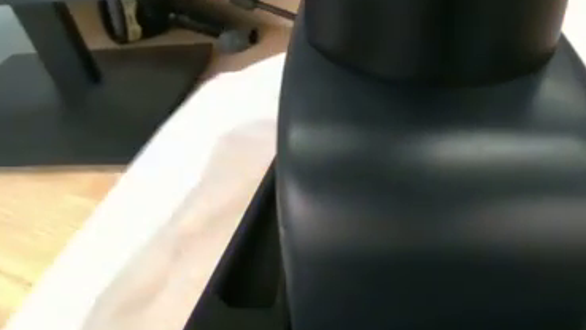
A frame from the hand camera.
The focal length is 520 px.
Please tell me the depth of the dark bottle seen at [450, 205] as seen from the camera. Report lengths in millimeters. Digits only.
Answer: 53
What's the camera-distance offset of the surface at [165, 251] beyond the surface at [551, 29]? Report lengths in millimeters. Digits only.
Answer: 74
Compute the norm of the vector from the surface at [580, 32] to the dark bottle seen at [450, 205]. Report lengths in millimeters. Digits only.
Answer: 162
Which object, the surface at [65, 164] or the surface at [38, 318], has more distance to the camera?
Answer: surface at [65, 164]
